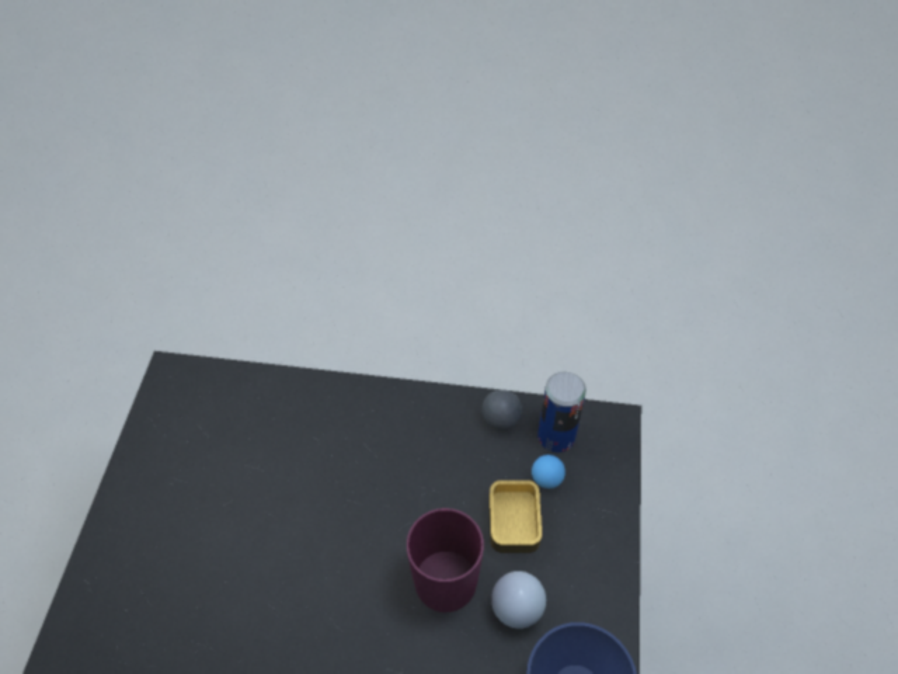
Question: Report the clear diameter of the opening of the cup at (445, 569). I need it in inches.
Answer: 3.4 inches.

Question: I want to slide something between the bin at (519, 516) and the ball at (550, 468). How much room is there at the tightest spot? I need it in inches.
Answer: 0.3 inches.

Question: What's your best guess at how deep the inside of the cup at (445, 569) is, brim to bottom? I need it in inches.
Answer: 4.6 inches.

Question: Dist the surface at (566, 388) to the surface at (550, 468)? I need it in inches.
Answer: 4.5 inches.

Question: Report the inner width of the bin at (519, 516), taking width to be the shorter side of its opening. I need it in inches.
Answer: 2.2 inches.

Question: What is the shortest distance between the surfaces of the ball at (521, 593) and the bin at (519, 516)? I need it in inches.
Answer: 1.6 inches.

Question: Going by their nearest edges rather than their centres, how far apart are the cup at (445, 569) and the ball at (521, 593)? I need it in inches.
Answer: 0.8 inches.

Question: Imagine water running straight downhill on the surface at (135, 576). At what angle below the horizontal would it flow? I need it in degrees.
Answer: 0 degrees.

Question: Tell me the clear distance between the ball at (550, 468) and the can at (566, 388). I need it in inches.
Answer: 0.7 inches.

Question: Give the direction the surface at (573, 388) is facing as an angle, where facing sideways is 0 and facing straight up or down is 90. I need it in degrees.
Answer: 90 degrees.

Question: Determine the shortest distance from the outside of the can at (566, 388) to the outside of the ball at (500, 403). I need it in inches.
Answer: 1.1 inches.

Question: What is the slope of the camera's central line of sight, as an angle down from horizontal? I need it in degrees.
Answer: 54 degrees.

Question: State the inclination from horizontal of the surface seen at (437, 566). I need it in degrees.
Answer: 0 degrees.

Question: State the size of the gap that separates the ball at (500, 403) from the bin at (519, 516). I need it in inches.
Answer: 3.3 inches.

